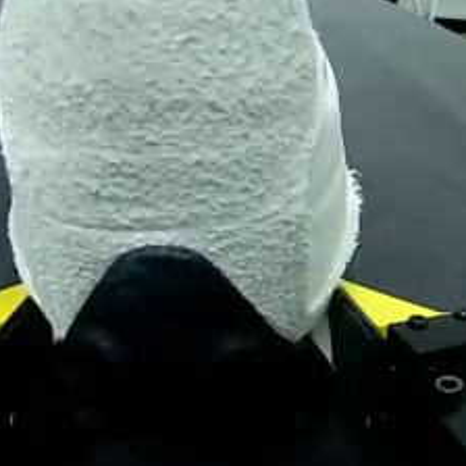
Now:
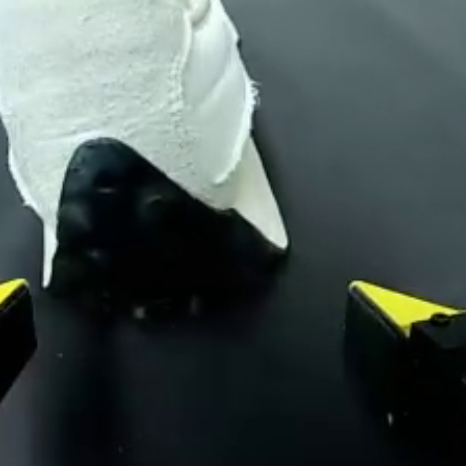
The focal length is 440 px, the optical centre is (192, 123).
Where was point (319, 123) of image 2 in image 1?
[391, 229]
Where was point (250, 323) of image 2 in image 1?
[280, 460]
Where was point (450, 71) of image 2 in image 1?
out of view
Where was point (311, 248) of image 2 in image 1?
hidden
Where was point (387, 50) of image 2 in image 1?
out of view
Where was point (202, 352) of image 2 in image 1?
out of view
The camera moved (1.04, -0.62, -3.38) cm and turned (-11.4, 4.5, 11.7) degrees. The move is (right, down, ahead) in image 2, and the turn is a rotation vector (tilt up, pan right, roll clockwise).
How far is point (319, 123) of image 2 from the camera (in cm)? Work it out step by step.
Match in image 1: (391, 229)
Lens distortion: too large to triangulate
Depth: about 20.6 cm
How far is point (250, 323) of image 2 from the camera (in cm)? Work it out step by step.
Match in image 1: (280, 460)
Lens distortion: too large to triangulate
Depth: about 13.6 cm
